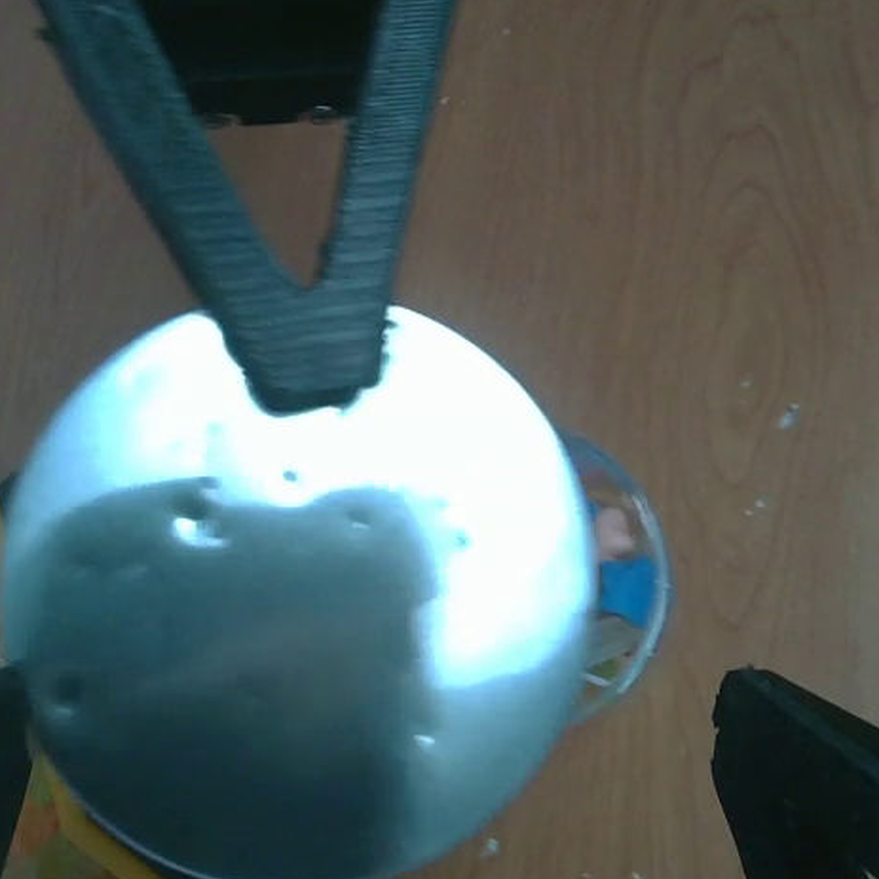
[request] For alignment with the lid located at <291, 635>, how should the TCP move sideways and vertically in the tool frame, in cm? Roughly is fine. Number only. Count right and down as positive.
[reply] -1, -1
